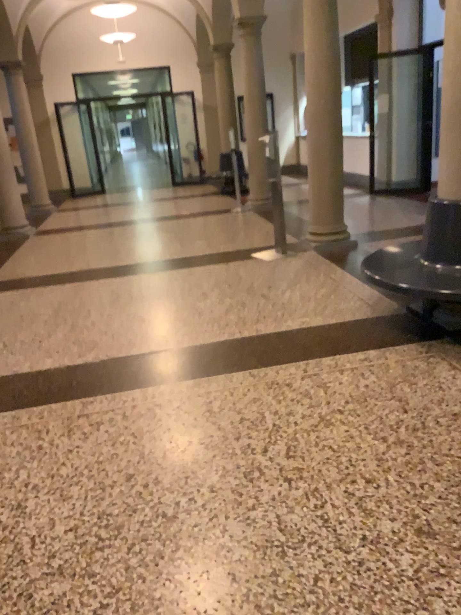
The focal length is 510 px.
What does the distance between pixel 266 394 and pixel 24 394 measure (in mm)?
1492

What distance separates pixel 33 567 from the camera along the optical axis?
1.87 m

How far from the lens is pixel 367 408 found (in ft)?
8.65

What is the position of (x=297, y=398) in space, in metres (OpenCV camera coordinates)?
(0.37, 0.53, 2.79)

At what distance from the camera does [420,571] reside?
170 centimetres

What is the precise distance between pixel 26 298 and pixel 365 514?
3.94 metres

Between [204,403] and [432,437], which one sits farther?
[204,403]

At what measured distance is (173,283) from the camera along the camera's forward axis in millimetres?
4992

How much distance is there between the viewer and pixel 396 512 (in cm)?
195

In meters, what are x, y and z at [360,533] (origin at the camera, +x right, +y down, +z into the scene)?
(0.48, 0.85, 1.87)

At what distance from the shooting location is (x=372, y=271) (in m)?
3.52

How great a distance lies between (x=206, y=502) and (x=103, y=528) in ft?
1.37

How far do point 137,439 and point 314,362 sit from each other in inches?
47.4

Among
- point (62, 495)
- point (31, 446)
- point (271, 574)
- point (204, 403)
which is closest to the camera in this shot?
point (271, 574)

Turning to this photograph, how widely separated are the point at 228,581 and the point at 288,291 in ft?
9.79

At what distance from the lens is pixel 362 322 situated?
3668 millimetres

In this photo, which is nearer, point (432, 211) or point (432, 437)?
point (432, 437)

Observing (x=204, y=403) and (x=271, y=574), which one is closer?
(x=271, y=574)

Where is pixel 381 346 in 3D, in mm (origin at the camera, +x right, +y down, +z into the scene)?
(983, 292, 3312)

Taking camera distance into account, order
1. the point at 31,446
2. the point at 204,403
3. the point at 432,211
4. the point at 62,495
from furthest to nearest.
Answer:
the point at 432,211 > the point at 204,403 > the point at 31,446 > the point at 62,495

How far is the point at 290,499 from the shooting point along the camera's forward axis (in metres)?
2.07

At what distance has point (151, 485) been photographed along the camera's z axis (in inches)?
87.8

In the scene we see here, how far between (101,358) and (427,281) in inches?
86.8
